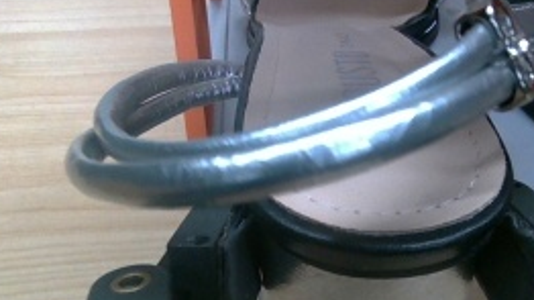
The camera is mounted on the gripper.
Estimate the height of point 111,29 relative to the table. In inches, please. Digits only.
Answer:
0.0
